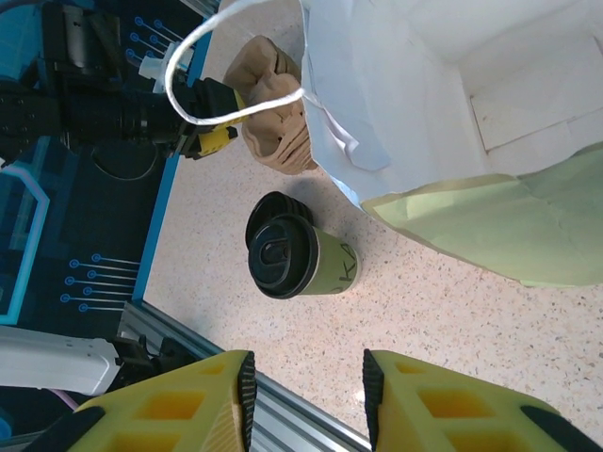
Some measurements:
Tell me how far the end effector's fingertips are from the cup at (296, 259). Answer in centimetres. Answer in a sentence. The straight-line distance between the gripper tips and the cup at (296, 259) is 25.8 cm.
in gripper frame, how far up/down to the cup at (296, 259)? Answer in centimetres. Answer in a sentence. The up/down move of the end effector in its own frame that lines it up with the cup at (296, 259) is 10.8 cm down.
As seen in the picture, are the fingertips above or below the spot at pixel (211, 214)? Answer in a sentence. In the picture, the fingertips are below the spot at pixel (211, 214).
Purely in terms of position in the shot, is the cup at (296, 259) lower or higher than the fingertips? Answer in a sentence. In the shot, the cup at (296, 259) appears higher than the fingertips.
